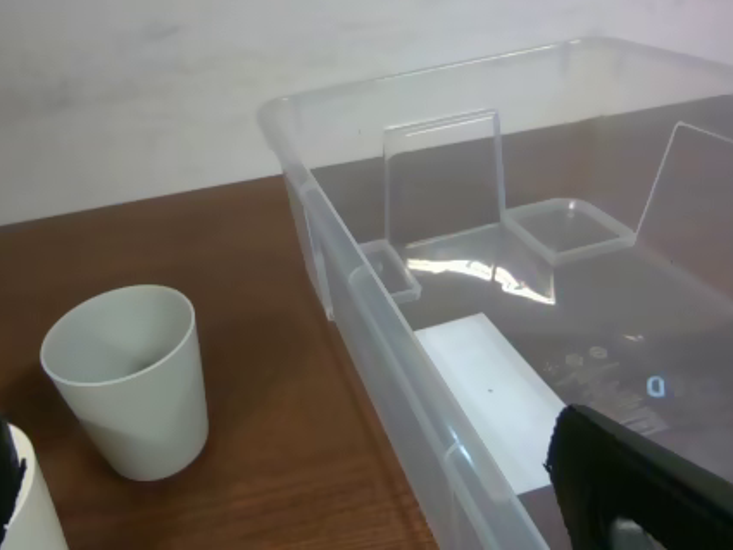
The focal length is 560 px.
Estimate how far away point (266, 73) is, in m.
0.574
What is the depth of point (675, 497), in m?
0.066
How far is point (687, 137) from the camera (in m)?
0.360
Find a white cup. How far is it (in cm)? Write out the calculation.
Position in the image: (121, 345)
Opposite edges: (92, 298), (196, 454)
Apparent size = √((196 - 92)² + (454 - 298)²) = 187 px
Actual size ≈ 10.2 cm
Depth = focal length · actual size / apparent size = 560 · 10.2 / 187 = 30.5 cm
